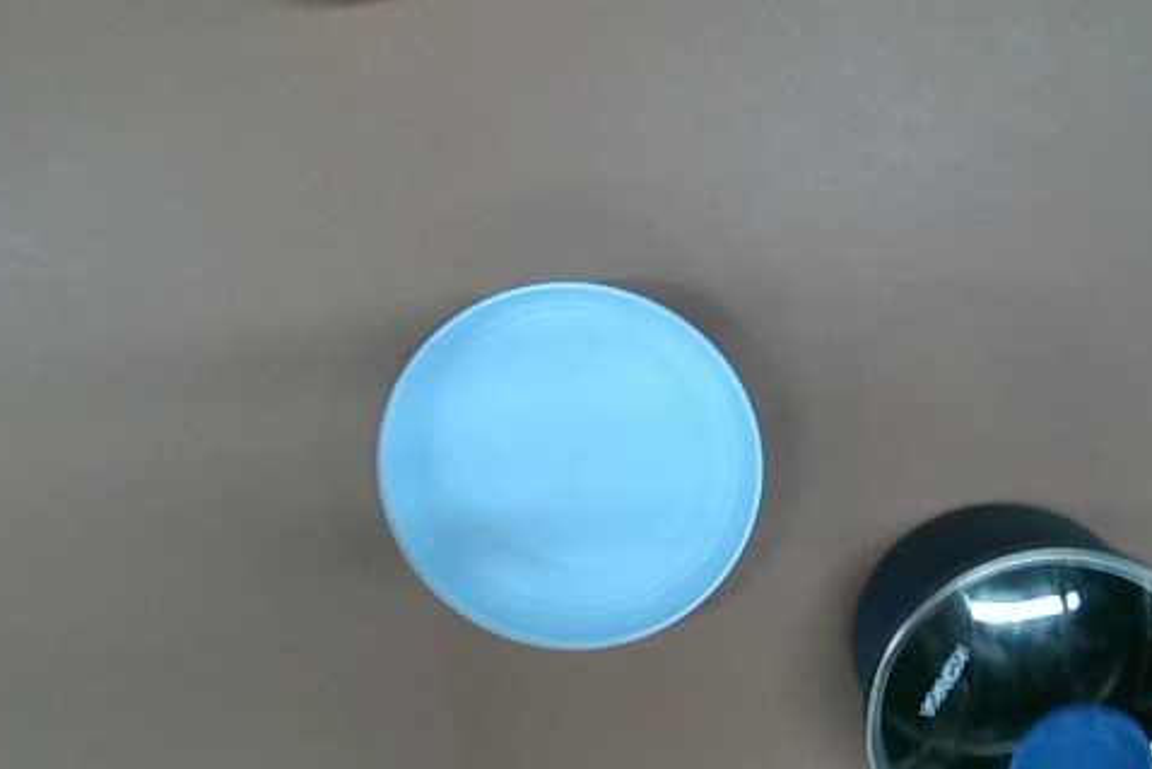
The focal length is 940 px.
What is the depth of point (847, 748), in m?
0.55
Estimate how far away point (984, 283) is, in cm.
48.0
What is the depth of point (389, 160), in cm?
47.8
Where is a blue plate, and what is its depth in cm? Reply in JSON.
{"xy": [572, 454], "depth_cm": 50.9}
